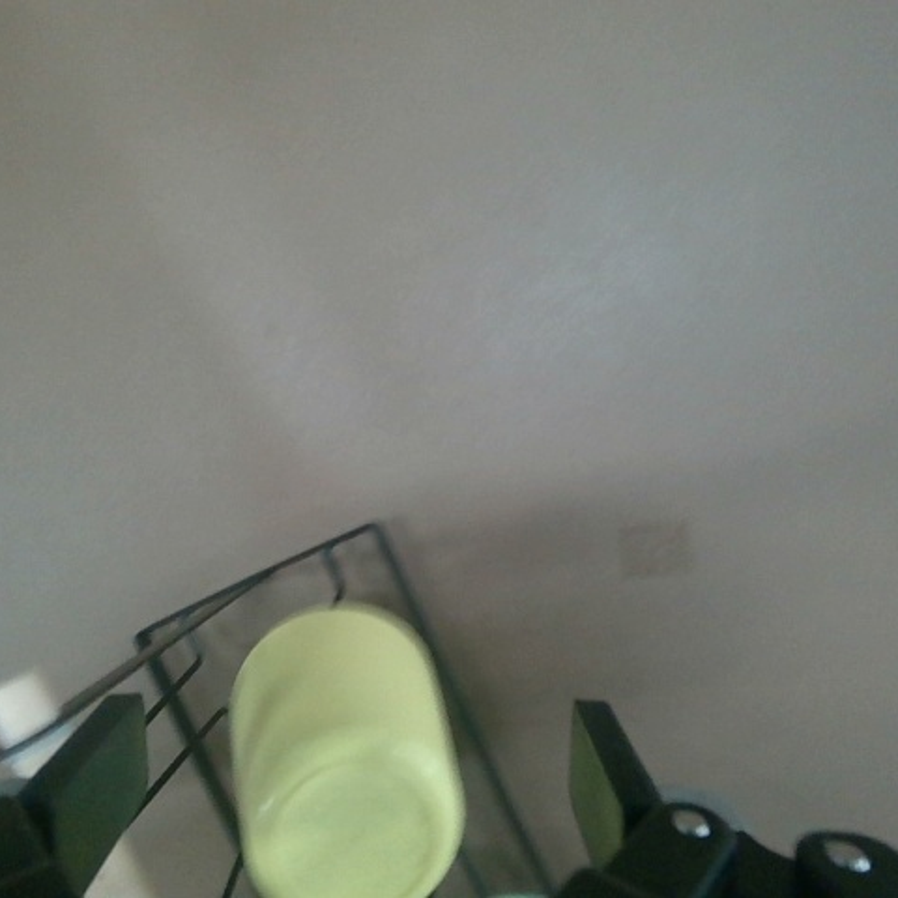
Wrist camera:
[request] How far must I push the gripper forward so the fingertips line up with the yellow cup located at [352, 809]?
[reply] About 0.6 inches, forward only.
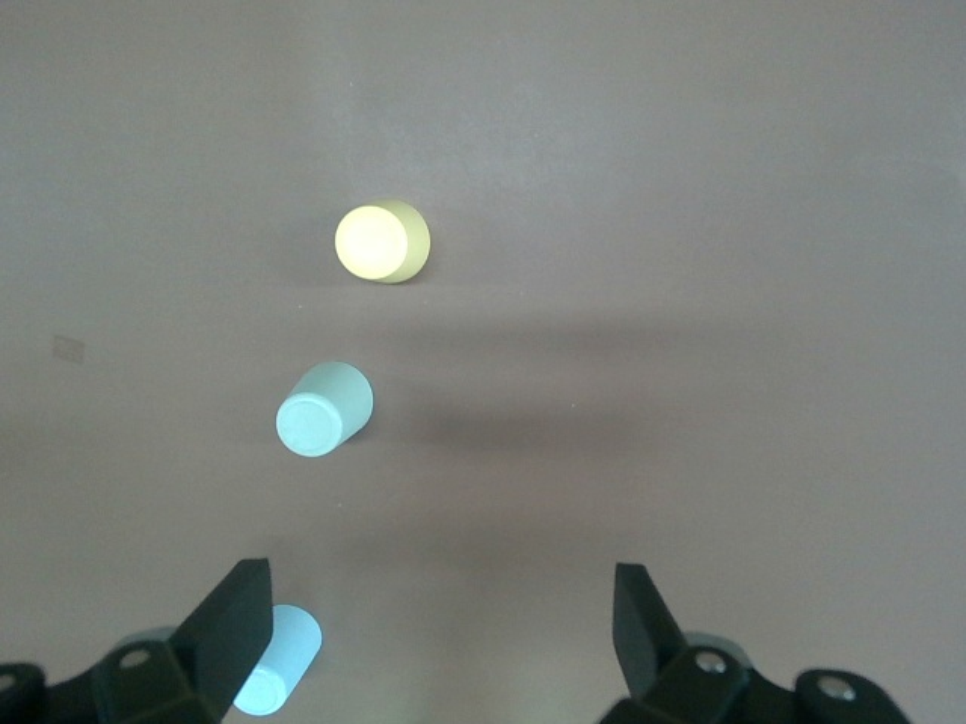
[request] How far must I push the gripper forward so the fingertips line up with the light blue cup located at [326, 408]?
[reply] About 12.7 inches, forward only.
